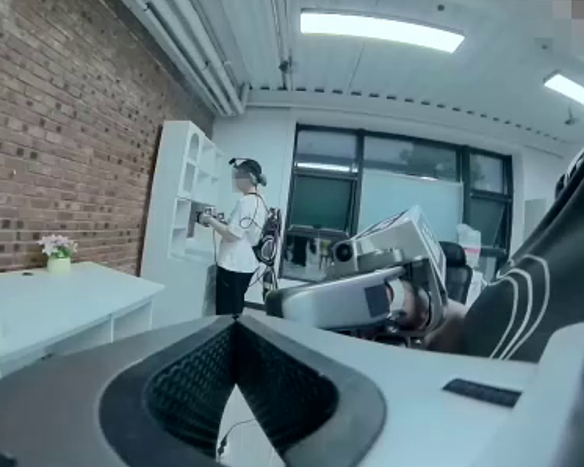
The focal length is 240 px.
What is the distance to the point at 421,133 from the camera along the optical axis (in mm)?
3168

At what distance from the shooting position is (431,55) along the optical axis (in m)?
1.948

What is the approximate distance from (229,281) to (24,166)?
4.773 ft

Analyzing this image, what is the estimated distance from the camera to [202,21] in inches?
58.71

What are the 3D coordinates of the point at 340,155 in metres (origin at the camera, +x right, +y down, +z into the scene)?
(0.691, -1.044, 3.174)

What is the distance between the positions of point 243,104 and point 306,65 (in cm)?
91.0

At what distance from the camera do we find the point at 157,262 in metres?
1.701

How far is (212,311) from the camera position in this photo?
1888 millimetres

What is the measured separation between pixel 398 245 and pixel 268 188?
2.827m

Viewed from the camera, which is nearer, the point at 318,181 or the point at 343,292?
the point at 343,292

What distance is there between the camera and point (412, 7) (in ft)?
4.350

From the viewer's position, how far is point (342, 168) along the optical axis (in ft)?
10.444

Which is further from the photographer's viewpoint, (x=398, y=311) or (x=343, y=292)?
(x=398, y=311)

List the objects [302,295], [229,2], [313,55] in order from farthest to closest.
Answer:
[313,55], [229,2], [302,295]

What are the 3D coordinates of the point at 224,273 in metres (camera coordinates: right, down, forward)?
(-0.481, 0.301, 1.680)

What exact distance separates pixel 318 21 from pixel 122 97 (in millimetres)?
1479

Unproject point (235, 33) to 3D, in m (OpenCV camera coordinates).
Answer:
(-0.454, -1.913, 1.743)

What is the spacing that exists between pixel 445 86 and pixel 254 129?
8.198ft

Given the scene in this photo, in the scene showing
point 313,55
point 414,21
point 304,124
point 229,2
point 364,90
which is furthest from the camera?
point 304,124

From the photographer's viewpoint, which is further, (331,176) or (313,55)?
(331,176)

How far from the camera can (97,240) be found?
1234mm

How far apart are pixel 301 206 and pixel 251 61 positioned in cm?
190.1

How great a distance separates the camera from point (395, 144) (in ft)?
10.681
